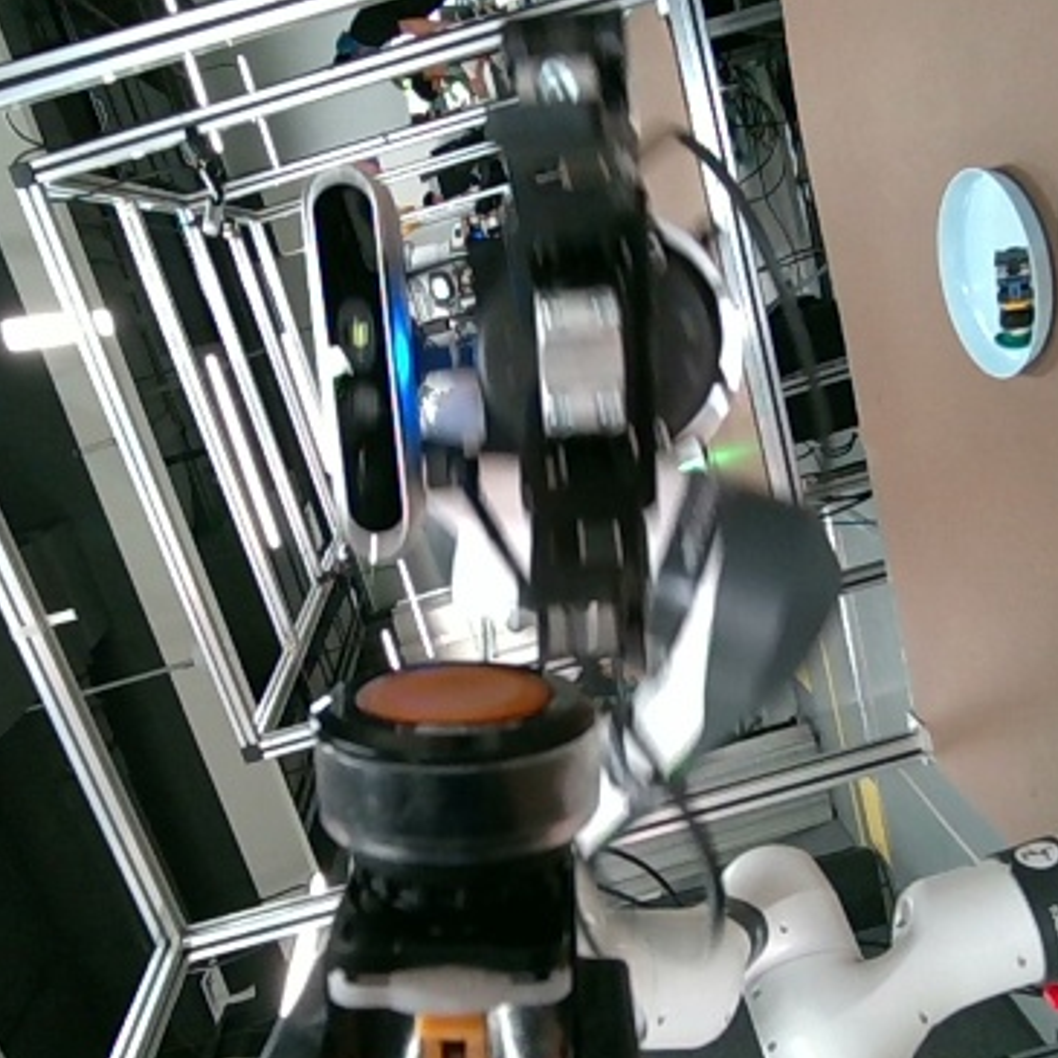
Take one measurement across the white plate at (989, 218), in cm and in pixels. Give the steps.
Real span ≈ 18.1 cm
Opposite edges: (979, 169), (1013, 375)
Span in the image = √((1013 − 979)² + (375 − 169)²) = 209 px
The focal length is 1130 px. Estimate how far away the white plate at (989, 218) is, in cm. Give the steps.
Distance = focal length × real span / span in the image = 1130 × 18.1 / 209 = 97.9 cm
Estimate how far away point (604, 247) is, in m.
0.261
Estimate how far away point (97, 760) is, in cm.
158.6
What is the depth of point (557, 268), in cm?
26.0
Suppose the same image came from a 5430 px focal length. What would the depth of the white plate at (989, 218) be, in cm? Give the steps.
Distance = focal length × real span / span in the image = 5430 × 18.1 / 209 = 470.3 cm
